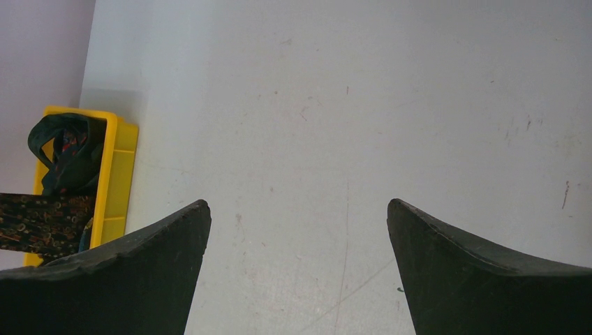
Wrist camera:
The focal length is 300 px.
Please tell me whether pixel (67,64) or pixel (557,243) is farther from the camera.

pixel (67,64)

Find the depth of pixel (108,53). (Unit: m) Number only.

0.622

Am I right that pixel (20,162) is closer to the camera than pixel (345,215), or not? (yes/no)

No.

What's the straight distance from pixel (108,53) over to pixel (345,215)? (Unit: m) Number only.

0.600

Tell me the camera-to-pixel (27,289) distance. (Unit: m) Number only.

0.051

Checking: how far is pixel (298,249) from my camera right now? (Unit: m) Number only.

0.394

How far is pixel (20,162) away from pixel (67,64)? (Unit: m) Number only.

0.246

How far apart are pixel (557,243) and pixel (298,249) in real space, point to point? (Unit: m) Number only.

0.269

